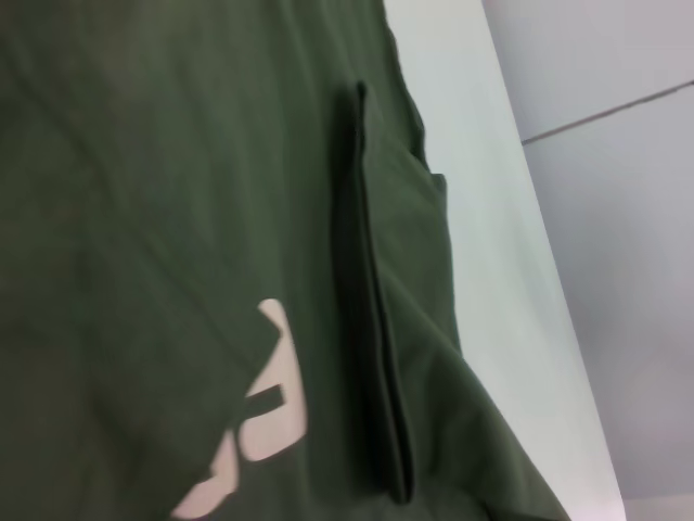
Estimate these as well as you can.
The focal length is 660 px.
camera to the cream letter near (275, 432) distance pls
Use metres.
0.210
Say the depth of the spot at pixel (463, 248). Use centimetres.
42.3
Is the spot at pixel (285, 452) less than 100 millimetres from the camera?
no
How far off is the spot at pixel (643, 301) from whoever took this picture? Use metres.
0.653
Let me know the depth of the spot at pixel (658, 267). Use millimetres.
644
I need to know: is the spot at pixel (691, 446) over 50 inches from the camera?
no
